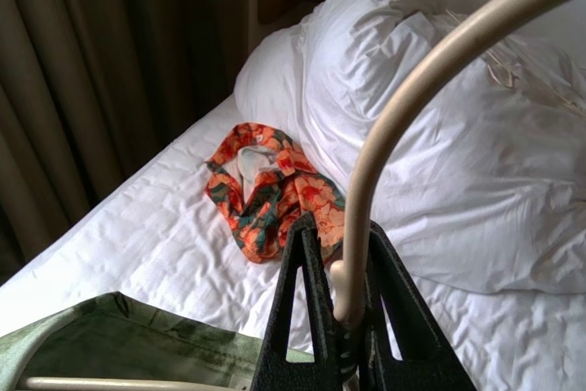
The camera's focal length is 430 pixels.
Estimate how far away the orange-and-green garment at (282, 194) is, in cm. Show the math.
Real span ≈ 22.9 cm
Edges: (230, 228), (318, 172)
Span in pixels = √((318 − 230)² + (228 − 172)²) = 104 px
Distance from the camera = focal length × real span ÷ span in pixels = 430 × 22.9 ÷ 104 = 94.7 cm
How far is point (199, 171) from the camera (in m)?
1.068
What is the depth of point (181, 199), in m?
1.001
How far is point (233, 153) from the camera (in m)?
1.059
